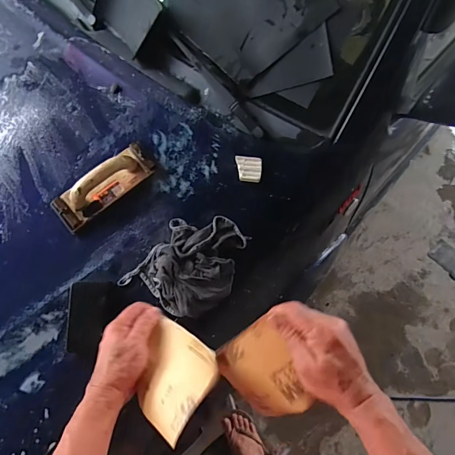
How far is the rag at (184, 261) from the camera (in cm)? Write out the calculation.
Edge pixels: (234, 222), (161, 307)
True span ≈ 22.3 cm
Apparent span = √((234 - 161)² + (307 - 222)²) = 112 px
Focal length ≈ 370 px
Distance from the camera = focal length × true span / apparent span = 370 × 22.3 / 112 = 73.7 cm
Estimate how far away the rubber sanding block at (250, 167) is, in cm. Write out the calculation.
Edge pixels: (234, 160), (262, 160)
True span ≈ 5.8 cm
Apparent span = 262 - 234 = 28 px
Distance from the camera = focal length × true span / apparent span = 370 × 5.8 / 28 = 76.6 cm
